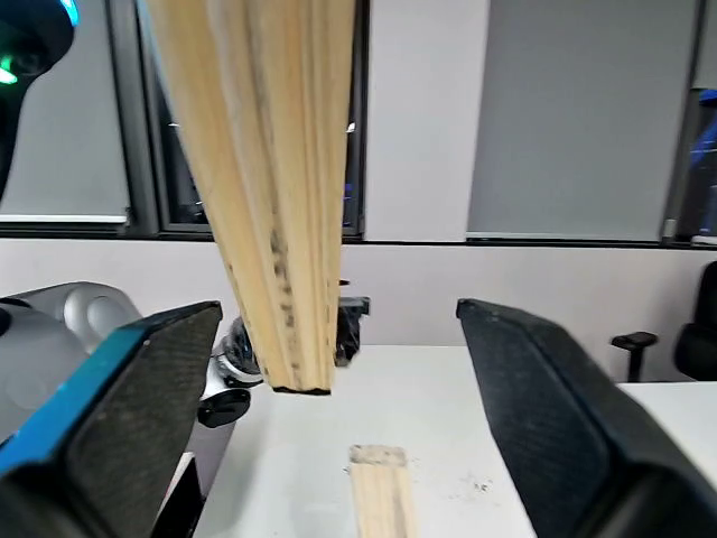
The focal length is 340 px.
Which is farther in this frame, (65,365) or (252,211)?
(65,365)

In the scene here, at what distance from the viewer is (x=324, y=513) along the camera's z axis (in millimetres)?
423

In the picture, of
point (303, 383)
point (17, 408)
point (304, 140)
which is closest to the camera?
point (304, 140)

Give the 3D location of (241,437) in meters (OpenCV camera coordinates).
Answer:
(-0.181, 0.242, 0.551)

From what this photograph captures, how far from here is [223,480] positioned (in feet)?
1.54

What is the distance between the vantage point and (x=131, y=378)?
2.38 inches

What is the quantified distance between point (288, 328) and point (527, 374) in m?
0.08

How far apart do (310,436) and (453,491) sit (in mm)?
229

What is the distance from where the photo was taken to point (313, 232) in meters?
0.10

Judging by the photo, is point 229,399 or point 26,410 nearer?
point 26,410

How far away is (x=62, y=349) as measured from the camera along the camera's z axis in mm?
241

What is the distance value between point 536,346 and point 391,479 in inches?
18.82

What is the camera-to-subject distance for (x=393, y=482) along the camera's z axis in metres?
0.47

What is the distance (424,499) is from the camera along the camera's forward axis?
0.45m

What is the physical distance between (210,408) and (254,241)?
0.30 metres

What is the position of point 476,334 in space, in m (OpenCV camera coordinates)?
(0.033, 0.012, 0.091)

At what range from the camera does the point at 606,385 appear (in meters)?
0.06

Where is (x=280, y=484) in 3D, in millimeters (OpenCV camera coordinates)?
(-99, 267, 463)

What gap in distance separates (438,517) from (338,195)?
46.0 cm

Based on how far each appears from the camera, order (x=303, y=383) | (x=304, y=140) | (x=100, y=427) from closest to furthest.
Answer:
1. (x=100, y=427)
2. (x=304, y=140)
3. (x=303, y=383)

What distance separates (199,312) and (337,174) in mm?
51

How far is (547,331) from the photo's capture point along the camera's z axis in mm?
71
